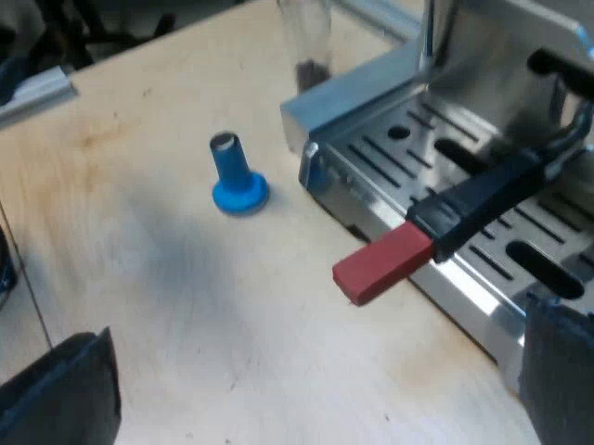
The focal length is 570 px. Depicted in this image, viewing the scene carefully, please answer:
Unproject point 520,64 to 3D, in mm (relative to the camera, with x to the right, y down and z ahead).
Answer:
(151, -119, 403)

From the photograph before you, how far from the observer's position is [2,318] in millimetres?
463

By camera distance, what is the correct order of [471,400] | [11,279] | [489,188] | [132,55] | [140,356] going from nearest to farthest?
[489,188], [471,400], [140,356], [11,279], [132,55]

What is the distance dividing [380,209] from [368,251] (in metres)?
0.154

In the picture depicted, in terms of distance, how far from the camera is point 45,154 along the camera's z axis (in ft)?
1.957

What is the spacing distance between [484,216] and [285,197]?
0.867 ft

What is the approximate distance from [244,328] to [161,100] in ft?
1.059

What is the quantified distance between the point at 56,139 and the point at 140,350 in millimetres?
298

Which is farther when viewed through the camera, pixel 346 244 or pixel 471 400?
pixel 346 244

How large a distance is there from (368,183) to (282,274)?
101 mm

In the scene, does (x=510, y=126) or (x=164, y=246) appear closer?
(x=510, y=126)

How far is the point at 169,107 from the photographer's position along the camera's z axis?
625 millimetres

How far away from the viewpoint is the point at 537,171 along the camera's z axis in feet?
0.933

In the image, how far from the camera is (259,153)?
1.828 ft

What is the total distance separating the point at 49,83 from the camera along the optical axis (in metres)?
0.647

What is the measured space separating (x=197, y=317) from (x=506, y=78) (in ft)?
0.964

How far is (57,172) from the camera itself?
575 millimetres

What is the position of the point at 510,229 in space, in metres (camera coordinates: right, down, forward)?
(0.140, -0.002, 0.387)

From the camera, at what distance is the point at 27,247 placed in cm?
51.1

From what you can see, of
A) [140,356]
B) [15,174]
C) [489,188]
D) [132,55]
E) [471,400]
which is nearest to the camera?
[489,188]

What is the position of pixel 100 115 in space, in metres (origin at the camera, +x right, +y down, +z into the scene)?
(-0.226, -0.130, 0.630)

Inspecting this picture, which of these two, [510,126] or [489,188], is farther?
[510,126]

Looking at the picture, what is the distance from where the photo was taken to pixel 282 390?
0.393m
